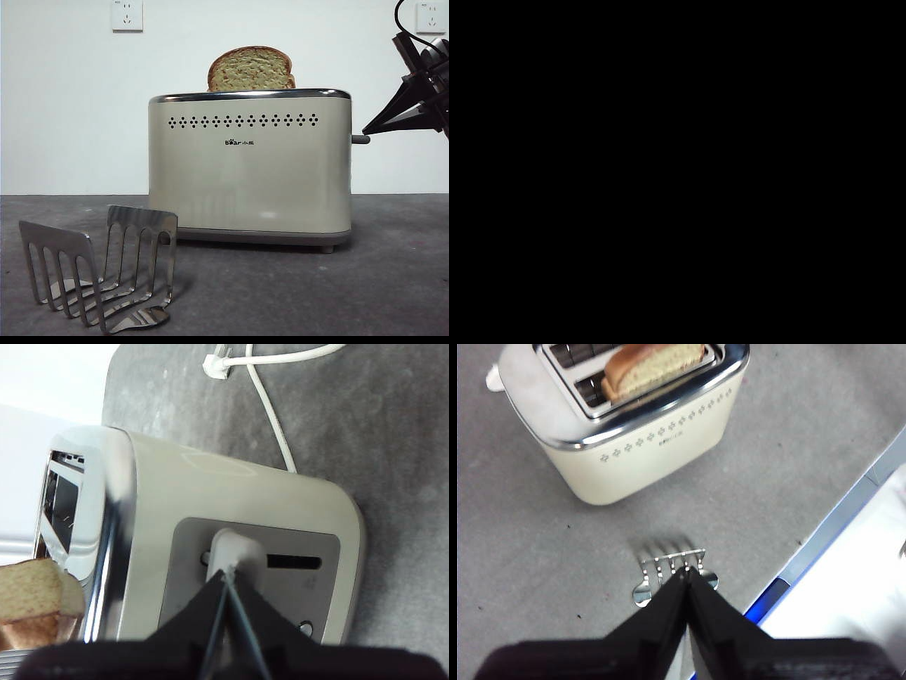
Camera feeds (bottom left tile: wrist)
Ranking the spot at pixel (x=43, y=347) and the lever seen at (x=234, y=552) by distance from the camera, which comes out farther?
spot at pixel (x=43, y=347)
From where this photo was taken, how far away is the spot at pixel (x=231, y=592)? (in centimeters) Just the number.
11.0
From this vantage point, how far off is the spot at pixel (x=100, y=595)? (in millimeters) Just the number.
142
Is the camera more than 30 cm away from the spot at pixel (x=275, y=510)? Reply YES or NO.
NO
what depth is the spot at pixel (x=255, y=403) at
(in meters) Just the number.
0.379
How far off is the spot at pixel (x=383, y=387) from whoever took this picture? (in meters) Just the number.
0.248
